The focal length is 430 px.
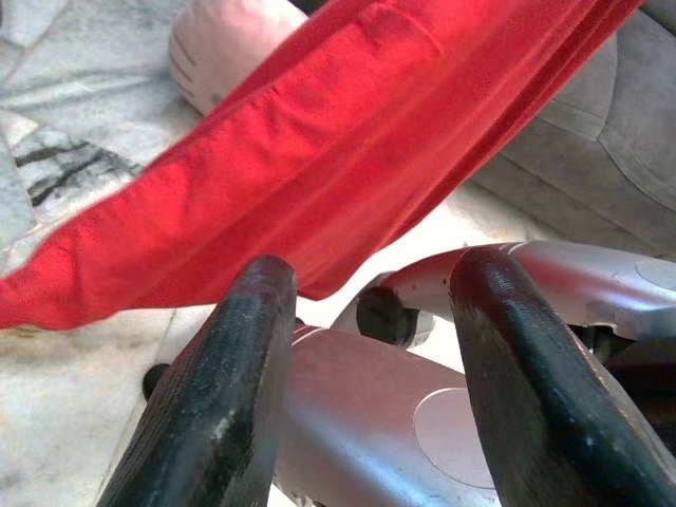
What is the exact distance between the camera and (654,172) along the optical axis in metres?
0.949

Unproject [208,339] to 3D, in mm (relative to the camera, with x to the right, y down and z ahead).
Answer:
(-20, 13, 65)

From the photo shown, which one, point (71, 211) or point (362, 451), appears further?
point (71, 211)

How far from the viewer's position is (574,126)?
0.879 m

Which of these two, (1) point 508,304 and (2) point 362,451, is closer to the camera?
(1) point 508,304

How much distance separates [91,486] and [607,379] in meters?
0.766

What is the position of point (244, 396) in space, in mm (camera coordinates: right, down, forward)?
(-13, 19, 57)

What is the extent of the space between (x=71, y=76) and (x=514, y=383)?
1.007m

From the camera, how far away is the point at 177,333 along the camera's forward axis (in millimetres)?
748

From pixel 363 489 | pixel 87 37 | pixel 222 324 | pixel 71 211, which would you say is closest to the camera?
pixel 222 324

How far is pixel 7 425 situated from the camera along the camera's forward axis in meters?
0.607

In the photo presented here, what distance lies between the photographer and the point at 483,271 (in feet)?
0.290

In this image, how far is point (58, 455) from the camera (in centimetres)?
61.9

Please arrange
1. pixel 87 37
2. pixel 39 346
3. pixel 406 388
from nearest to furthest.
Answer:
pixel 406 388
pixel 39 346
pixel 87 37

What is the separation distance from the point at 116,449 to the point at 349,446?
615mm

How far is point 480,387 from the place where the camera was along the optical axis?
8.2cm

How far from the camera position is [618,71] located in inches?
35.69

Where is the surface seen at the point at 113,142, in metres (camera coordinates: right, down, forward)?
(-0.441, -0.217, 0.817)

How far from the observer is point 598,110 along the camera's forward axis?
2.861 feet

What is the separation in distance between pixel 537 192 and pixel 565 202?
0.077 m

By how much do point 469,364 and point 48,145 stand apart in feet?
2.962

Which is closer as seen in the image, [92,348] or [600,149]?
[92,348]
